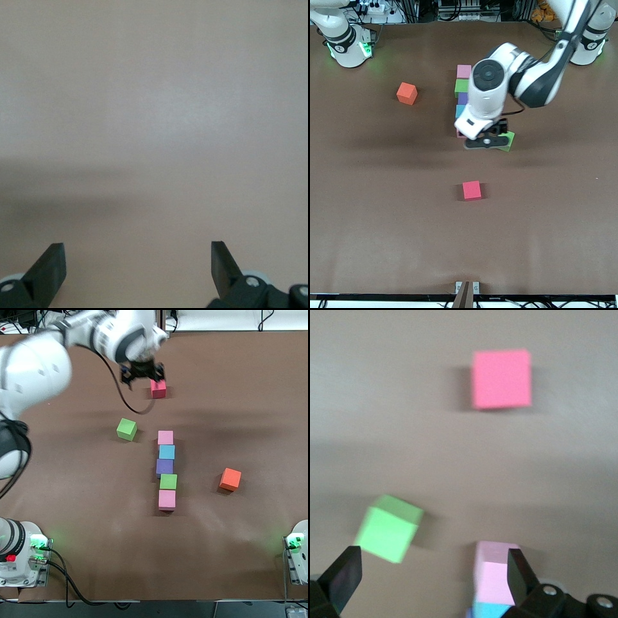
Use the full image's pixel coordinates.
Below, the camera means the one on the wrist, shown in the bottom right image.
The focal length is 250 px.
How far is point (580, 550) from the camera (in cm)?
38.0
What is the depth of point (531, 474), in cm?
36.3
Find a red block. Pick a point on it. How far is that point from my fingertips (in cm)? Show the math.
Where the fingertips would meet: pixel (434, 560), depth ≈ 16.4 cm
Red block: pixel (502, 379), depth ≈ 28.4 cm
Forward = object depth − fingertip depth = 28.4 − 16.4 = 12.0 cm
Right of the fingertips ≈ 6.9 cm
Down from the fingertips ≈ -16.2 cm
Total distance = √(forward² + right² + down²) = √(12.0² + 6.9² + (-16.2)²) = 21.3 cm
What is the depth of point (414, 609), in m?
0.41
